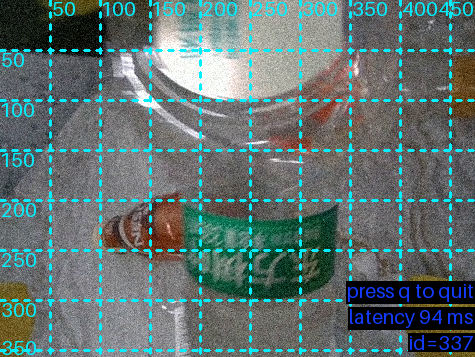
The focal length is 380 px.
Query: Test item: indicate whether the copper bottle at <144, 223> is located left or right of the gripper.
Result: left
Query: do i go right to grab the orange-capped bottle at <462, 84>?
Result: Yes.
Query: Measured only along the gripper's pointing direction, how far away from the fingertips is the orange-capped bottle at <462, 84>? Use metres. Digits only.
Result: 0.155
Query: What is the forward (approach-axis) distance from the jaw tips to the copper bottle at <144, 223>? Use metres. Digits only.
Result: 0.176
